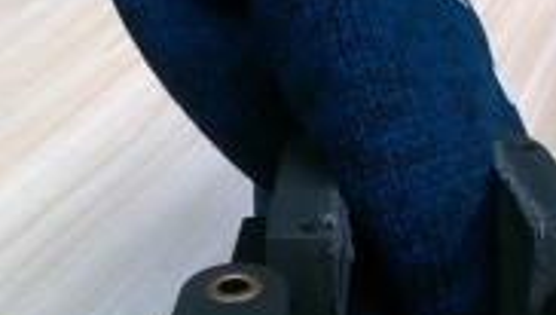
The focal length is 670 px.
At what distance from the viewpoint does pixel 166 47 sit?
114 mm

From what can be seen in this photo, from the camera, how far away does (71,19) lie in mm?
411

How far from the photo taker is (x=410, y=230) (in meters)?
0.089

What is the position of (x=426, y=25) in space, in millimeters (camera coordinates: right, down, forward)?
(22, -20, 98)

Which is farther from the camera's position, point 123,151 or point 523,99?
point 523,99

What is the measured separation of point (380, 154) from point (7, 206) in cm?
28.6

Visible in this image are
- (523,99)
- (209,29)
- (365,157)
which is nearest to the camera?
(365,157)

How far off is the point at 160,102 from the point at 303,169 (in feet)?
0.963

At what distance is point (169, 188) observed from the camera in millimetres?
347

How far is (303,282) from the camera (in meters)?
0.079

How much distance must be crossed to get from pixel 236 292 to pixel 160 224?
0.877 ft

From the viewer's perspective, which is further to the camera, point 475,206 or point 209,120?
point 209,120

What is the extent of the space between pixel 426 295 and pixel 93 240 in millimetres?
262

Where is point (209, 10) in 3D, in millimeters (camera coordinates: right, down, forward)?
(-12, -26, 117)

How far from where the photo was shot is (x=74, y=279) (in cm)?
31.6

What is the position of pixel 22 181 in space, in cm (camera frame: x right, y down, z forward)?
(-12.5, 1.2, 34.4)

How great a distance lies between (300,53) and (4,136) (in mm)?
304

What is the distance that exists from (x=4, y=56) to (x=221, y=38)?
0.313 meters

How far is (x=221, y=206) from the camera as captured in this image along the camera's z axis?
0.342 meters

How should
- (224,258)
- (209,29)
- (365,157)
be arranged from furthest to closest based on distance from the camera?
(224,258)
(209,29)
(365,157)

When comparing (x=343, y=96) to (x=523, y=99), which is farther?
(x=523, y=99)

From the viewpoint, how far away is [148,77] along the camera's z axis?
38.9cm

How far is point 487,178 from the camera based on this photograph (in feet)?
0.304
